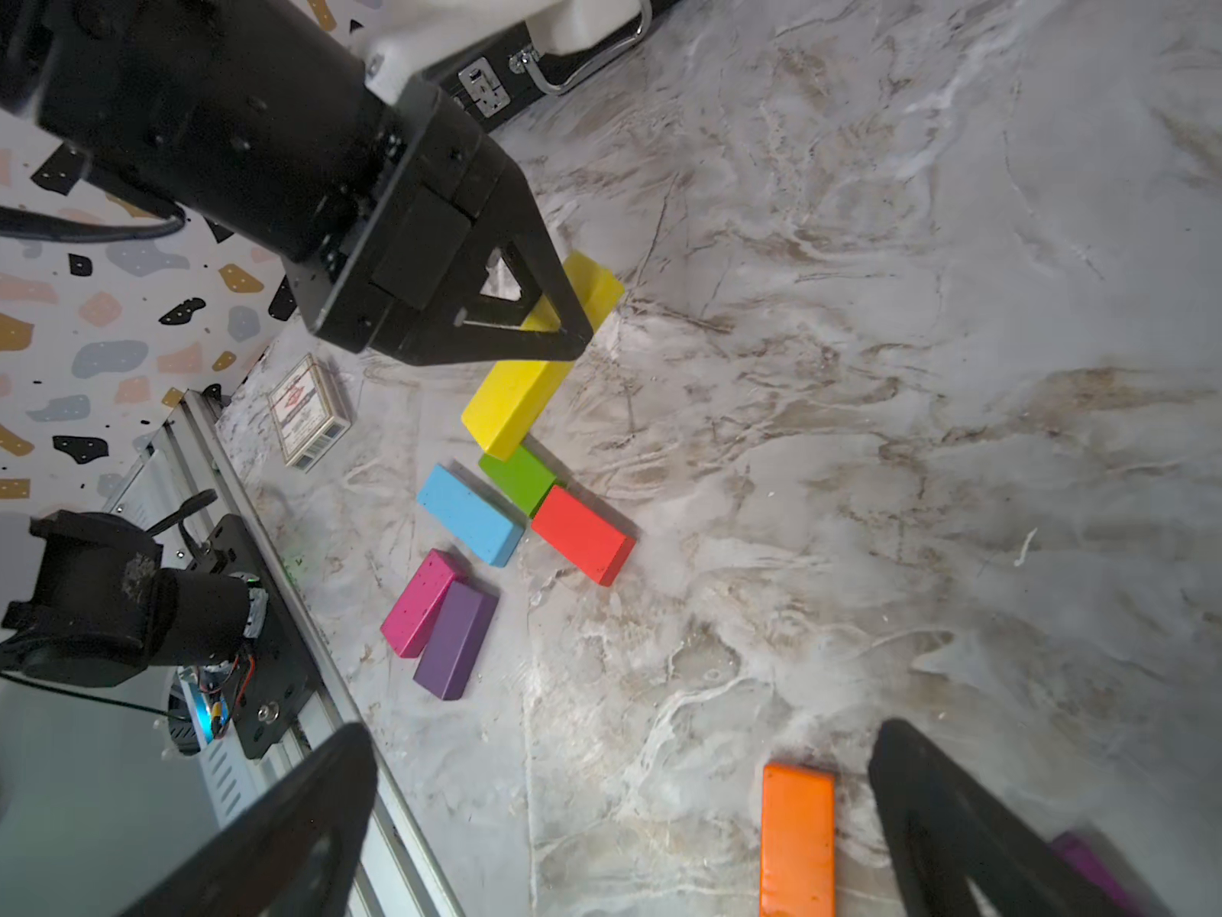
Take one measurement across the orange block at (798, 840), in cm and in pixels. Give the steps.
True size: about 2.9 cm
Edge pixels: (761, 840), (833, 840)
Size in pixels = 833 - 761 = 72 px
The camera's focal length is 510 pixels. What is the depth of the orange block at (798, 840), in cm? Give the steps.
Distance from the camera = focal length * true size / size in pixels = 510 * 2.9 / 72 = 20.5 cm
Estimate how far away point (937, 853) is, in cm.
8.0
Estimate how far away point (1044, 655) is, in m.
0.21
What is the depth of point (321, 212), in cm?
14.0
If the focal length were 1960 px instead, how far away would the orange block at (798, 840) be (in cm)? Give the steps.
Distance from the camera = focal length * true size / size in pixels = 1960 * 2.9 / 72 = 78.9 cm
